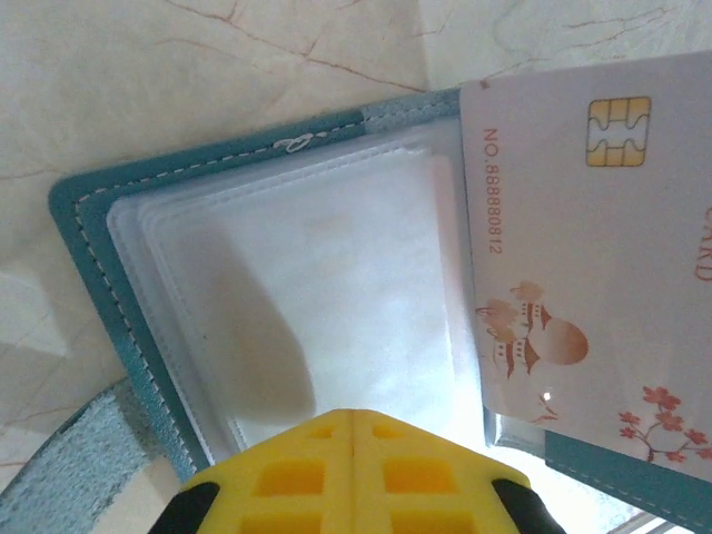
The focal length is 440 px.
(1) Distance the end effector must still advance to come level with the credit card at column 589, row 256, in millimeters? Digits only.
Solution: 8
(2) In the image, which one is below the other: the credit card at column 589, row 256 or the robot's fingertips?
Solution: the robot's fingertips
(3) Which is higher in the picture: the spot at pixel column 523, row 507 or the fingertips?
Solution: the fingertips
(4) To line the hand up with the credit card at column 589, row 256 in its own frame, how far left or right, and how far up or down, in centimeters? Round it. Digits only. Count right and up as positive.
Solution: +5, +4
